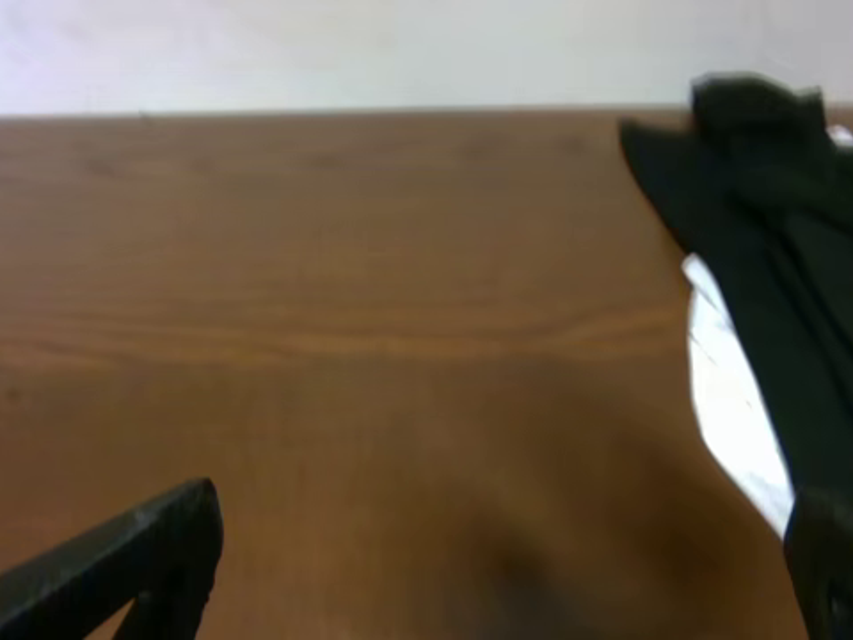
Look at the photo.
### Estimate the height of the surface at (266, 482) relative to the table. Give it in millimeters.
around 0 mm

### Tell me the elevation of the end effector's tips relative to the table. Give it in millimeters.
around 150 mm

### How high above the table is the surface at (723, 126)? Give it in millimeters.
around 25 mm

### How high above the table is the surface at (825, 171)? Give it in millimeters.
around 25 mm

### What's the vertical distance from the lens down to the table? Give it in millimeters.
around 240 mm

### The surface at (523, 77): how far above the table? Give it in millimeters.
around 30 mm

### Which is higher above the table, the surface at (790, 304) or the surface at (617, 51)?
the surface at (617, 51)

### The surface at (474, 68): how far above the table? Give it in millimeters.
around 39 mm

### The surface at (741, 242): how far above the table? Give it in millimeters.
around 16 mm

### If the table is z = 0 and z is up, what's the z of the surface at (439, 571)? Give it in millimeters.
around 0 mm

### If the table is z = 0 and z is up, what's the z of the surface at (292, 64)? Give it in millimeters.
around 45 mm

